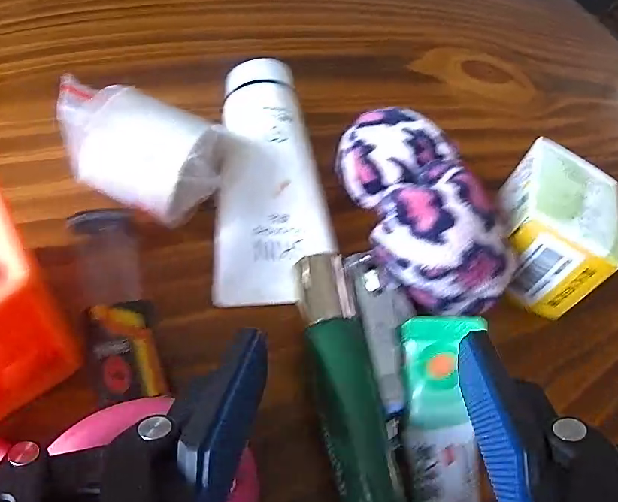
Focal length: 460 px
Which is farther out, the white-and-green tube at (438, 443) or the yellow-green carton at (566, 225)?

yellow-green carton

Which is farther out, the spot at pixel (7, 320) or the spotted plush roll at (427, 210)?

spotted plush roll at (427, 210)

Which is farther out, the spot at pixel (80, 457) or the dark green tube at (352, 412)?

dark green tube at (352, 412)

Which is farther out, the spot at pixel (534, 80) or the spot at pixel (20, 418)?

spot at pixel (534, 80)

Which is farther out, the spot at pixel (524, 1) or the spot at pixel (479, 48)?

spot at pixel (524, 1)

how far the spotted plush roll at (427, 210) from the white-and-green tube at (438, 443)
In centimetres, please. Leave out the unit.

7.4

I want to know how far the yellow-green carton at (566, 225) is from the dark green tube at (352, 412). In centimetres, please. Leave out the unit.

10.5

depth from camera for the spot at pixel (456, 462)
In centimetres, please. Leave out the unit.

12.2

